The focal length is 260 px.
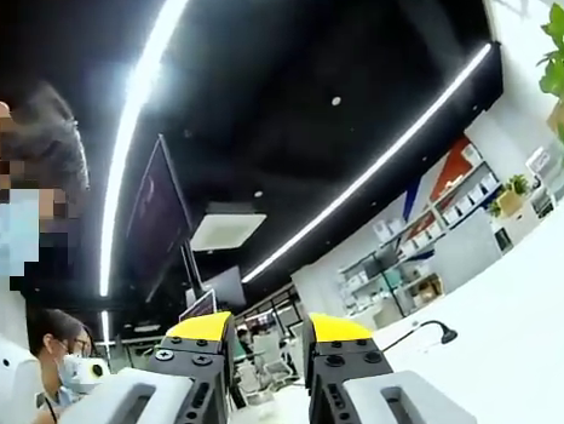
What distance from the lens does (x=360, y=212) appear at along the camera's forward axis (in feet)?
16.382

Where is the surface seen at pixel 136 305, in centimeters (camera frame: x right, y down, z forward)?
(-304.7, 203.7, 449.3)

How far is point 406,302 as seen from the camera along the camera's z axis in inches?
165.06

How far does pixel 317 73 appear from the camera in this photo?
2113 millimetres

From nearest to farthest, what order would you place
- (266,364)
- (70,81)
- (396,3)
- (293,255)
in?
(70,81)
(396,3)
(266,364)
(293,255)

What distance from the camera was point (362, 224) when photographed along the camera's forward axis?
545.3 centimetres

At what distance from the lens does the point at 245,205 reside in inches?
132.35

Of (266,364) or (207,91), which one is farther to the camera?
(266,364)

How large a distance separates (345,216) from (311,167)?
195.5 centimetres

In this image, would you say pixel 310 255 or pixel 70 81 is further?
pixel 310 255

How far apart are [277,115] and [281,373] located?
269.7 centimetres

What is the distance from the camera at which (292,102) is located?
7.555 feet

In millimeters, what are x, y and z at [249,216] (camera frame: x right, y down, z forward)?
(-428, 57, 3385)

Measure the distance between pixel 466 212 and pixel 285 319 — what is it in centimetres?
411.2

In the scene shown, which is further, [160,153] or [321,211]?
[321,211]

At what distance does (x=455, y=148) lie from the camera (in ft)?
13.643

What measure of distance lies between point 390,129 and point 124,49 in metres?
3.243

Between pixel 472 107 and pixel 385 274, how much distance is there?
11.791ft

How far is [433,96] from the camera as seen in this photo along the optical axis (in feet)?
9.507

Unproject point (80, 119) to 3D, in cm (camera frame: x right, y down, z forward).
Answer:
(-169.3, -76.1, 153.9)

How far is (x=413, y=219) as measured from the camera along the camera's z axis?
479.2 cm

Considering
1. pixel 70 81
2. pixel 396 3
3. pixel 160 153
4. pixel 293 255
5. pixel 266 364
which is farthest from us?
pixel 293 255

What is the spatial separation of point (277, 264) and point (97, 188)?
363.3 centimetres
